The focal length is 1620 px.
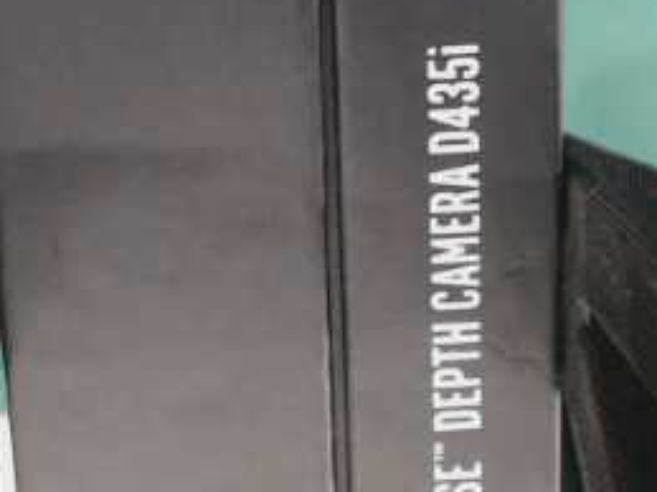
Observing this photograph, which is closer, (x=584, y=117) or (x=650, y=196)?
(x=650, y=196)

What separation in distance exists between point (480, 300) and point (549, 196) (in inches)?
0.47

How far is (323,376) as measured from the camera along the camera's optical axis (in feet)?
0.52

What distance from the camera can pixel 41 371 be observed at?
0.508 feet

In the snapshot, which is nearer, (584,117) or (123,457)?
(123,457)

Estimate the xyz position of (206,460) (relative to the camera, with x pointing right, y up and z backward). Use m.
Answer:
(-0.012, -0.021, -0.159)

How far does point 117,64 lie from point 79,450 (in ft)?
0.13

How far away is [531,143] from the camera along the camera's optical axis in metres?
0.15

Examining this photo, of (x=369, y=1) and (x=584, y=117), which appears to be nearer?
(x=369, y=1)

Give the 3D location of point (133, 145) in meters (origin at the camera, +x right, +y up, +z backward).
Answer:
(-0.018, 0.009, -0.148)

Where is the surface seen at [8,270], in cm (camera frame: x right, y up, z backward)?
(-3.0, -0.2, -15.1)

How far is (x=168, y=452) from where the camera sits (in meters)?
0.16

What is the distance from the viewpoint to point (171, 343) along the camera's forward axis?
15.5 centimetres

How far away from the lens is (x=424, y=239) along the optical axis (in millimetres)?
153

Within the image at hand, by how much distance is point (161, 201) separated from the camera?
0.493ft

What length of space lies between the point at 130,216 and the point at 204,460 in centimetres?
2.6

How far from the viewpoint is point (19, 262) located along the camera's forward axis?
5.95 inches

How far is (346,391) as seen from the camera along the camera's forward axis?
0.518 feet

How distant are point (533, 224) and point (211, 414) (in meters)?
0.04

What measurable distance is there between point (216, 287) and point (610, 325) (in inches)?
1.46
